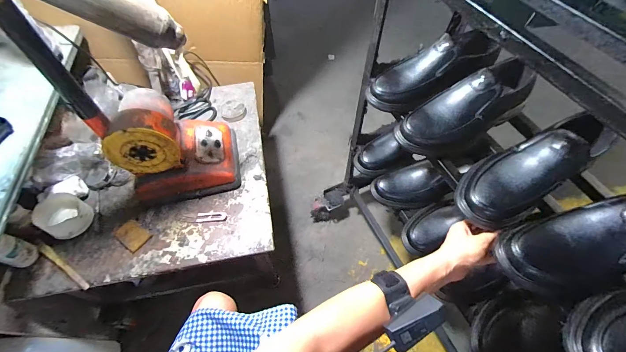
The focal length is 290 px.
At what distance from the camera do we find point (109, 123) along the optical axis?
0.530 metres

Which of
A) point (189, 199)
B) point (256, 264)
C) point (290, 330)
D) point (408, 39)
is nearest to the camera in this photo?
point (290, 330)

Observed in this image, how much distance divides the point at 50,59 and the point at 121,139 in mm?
157

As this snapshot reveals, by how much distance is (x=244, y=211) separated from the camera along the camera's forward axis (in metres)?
0.675

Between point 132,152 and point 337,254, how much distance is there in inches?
27.78

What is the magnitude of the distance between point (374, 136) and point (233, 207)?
0.435 m

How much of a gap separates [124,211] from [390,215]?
0.857m

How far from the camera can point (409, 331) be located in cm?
31.2

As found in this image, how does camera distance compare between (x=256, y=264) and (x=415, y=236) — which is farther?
(x=256, y=264)

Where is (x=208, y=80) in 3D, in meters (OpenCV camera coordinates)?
(-0.340, -0.310, 0.930)

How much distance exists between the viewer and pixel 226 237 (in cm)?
64.6

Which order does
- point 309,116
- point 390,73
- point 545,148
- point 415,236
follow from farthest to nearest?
point 309,116, point 415,236, point 390,73, point 545,148

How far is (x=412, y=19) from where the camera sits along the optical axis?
151.3 centimetres

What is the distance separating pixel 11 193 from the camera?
0.487 metres

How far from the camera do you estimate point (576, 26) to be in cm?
34.0

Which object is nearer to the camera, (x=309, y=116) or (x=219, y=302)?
(x=219, y=302)

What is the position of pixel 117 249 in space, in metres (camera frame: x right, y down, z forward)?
(-0.427, 0.160, 0.623)

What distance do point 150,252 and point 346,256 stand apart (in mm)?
618

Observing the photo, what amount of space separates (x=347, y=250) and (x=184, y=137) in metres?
0.649

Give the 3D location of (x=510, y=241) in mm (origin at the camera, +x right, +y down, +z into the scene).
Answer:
(265, 88, 383)

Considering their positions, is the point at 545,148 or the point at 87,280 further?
the point at 87,280

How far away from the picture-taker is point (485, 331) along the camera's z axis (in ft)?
1.730

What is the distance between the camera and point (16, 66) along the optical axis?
2.139 ft
